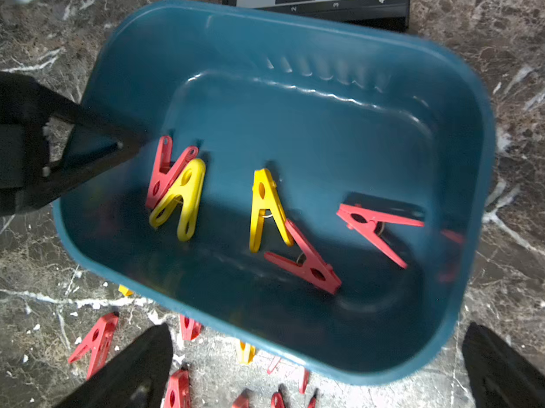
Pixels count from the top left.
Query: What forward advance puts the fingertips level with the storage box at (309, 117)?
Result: 160 millimeters
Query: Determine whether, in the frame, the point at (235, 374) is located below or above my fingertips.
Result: below
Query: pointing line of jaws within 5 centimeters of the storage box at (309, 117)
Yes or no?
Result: yes
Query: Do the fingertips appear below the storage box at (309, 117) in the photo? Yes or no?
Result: yes
